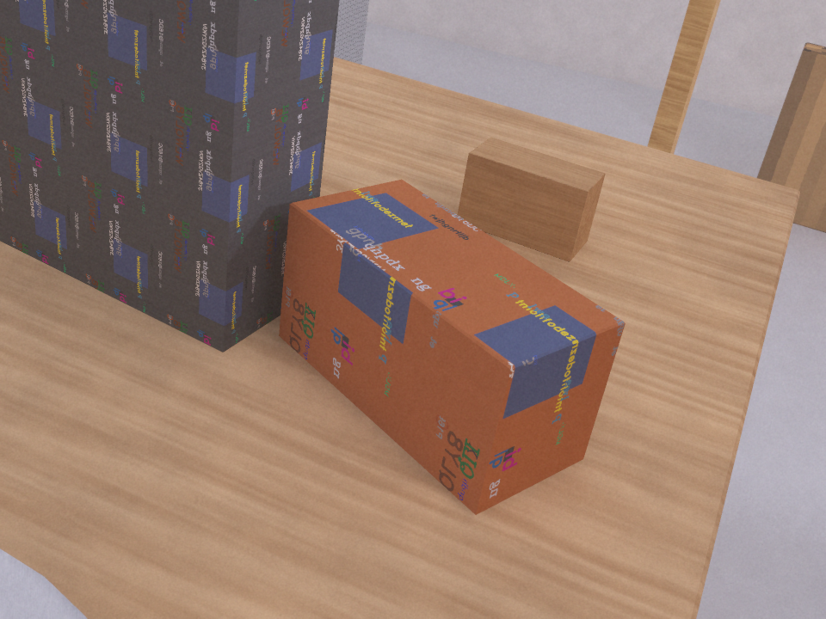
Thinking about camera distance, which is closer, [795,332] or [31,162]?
[31,162]

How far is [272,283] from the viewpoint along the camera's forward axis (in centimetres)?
43.8

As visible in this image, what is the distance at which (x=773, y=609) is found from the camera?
1271 millimetres

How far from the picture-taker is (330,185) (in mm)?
586

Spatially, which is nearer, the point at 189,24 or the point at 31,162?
the point at 189,24

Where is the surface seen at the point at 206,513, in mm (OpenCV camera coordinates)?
(-73, 73, 342)

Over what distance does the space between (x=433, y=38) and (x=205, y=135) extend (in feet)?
9.970

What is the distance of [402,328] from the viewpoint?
14.40 inches

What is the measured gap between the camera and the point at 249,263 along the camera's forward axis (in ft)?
1.361

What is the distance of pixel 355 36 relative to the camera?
7.613ft

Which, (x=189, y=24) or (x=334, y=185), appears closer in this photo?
(x=189, y=24)

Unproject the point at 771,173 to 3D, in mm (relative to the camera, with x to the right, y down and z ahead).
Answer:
(873, -332, 2339)

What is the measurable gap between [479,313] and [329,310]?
7.8 cm

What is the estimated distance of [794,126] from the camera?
227.0 centimetres

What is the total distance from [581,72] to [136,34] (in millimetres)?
2976

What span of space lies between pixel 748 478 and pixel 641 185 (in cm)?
98.1

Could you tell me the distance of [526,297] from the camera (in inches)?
14.37
